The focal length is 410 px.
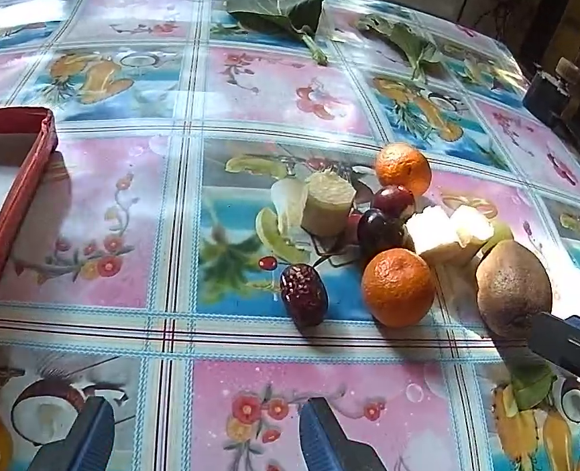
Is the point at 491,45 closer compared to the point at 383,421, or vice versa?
the point at 383,421

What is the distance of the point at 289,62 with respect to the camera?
1.186 feet

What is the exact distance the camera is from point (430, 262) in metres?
0.22

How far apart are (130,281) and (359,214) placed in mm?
137

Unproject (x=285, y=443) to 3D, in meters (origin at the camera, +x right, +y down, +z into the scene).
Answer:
(0.001, 0.082, 0.150)

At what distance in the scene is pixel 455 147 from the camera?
33.2 centimetres

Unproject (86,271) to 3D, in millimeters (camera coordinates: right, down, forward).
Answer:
(-96, 16, 180)

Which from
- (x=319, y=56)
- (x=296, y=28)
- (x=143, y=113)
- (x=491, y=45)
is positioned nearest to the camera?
(x=143, y=113)

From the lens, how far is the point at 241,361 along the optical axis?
17.0 cm

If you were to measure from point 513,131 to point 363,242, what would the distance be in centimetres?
30.7

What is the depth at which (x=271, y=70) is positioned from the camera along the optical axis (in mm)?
341

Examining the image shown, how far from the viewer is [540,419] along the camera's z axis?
0.19m

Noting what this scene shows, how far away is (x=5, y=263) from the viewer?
0.17 metres

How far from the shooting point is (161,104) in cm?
27.8

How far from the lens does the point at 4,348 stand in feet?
0.47

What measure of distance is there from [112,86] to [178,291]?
19.5 cm

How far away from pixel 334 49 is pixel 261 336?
341 millimetres

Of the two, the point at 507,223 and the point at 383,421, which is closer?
the point at 383,421

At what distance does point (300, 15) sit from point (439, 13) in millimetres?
1149

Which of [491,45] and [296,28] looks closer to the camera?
[296,28]

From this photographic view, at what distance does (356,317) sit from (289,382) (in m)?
0.05

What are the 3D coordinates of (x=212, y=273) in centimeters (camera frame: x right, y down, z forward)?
(-3.7, 1.8, 19.5)

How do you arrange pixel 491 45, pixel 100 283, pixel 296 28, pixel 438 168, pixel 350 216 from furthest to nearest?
pixel 491 45
pixel 296 28
pixel 438 168
pixel 350 216
pixel 100 283
